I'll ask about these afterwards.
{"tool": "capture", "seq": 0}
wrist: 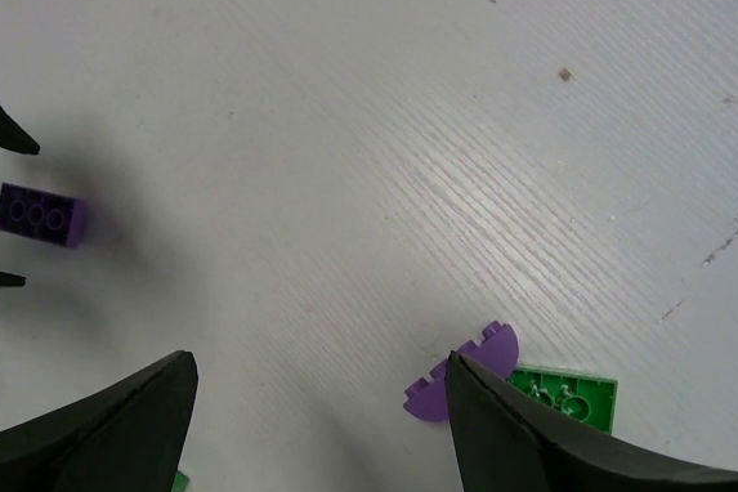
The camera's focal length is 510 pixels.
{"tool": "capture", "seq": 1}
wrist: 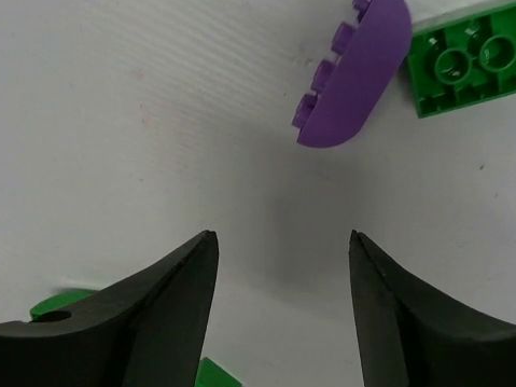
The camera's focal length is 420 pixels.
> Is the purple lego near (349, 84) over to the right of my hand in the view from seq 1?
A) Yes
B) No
A) Yes
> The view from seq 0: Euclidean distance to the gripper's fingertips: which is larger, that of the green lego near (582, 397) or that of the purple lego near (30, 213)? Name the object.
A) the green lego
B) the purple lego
B) the purple lego
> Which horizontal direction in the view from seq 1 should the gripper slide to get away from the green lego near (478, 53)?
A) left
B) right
A) left
